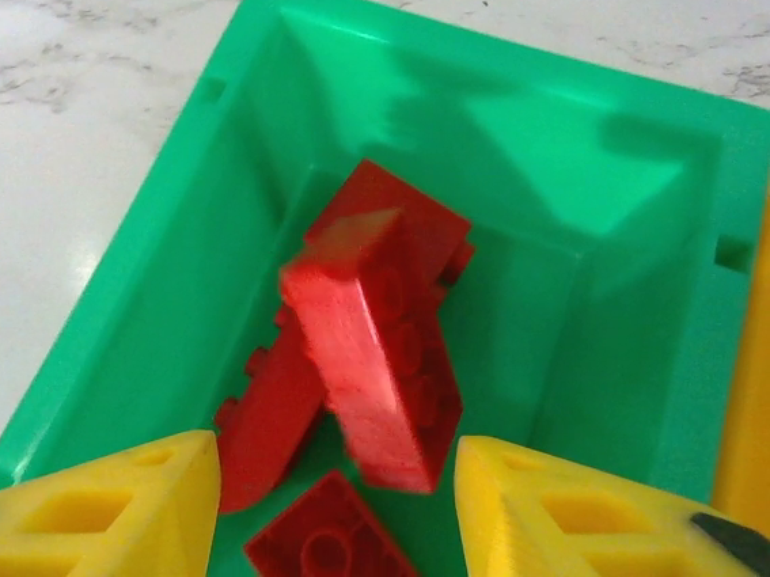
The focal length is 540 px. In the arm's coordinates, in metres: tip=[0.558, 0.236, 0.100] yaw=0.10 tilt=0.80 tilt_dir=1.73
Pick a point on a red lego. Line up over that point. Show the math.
Red lego: at (327, 535)
Spot straight below the gripper: (351, 462)
Gap right in the picture ≈ -0.006 m
Gap up in the picture ≈ -0.019 m
Picture right, in the arm's axes = (cos(yaw), sin(yaw)) = (cos(0.10), sin(0.10)) = (0.995, 0.100)
Picture up, in the arm's axes = (-sin(yaw), cos(yaw)) = (-0.100, 0.995)
Move = gap right · picture right + gap up · picture up = -0.006 · (0.995, 0.100) + (-0.019) · (-0.100, 0.995) = (-0.004, -0.020) m
New position = tip + move = (0.558, 0.236) + (-0.004, -0.020) = (0.554, 0.216) m
Distance to move = √((-0.004)² + (-0.020)²) = 0.02040 m
Lined up before the move (within 0.02 m)? 0.02040 ≥ 0.02, so no
